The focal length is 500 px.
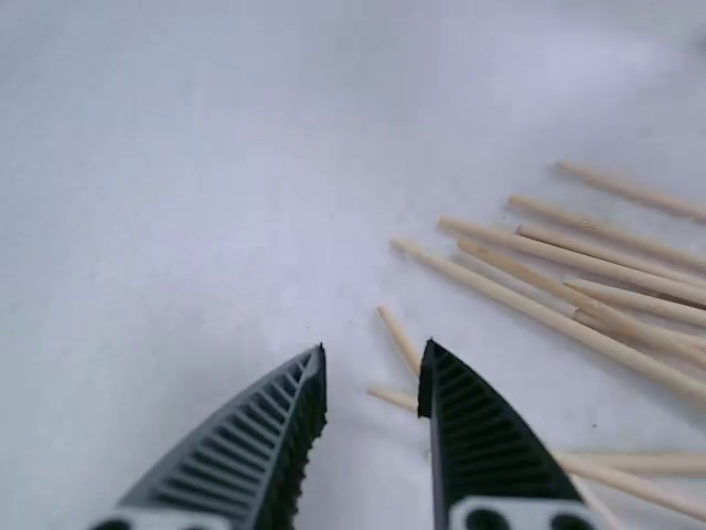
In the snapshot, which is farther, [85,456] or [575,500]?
[85,456]

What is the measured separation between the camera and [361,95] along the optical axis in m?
0.24

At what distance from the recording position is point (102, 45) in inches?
12.01

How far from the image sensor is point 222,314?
0.667 ft

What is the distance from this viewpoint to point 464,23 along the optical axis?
0.25 metres

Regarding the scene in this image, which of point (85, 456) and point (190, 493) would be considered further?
point (85, 456)

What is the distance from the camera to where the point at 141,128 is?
0.866 feet

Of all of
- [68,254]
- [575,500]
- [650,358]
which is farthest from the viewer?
[68,254]

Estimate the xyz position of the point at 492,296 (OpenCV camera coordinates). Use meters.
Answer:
(0.055, 0.013, 0.183)

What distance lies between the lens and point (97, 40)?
0.31 metres

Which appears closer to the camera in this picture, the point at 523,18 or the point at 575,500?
the point at 575,500

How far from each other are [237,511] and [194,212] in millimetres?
172

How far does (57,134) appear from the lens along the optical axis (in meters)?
0.28

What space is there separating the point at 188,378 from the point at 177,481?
115 millimetres

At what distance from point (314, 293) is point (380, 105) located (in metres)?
0.10

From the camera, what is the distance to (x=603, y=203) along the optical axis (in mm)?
191

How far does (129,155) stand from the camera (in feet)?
0.84

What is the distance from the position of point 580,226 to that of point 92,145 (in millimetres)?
239

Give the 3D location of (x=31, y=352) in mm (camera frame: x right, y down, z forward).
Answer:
(-133, 40, 216)

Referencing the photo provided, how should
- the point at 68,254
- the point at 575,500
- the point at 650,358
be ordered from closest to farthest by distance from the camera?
1. the point at 575,500
2. the point at 650,358
3. the point at 68,254

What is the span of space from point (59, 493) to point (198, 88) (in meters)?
0.20

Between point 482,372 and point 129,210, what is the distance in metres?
0.17

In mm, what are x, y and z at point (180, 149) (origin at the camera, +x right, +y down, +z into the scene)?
(-81, -55, 251)
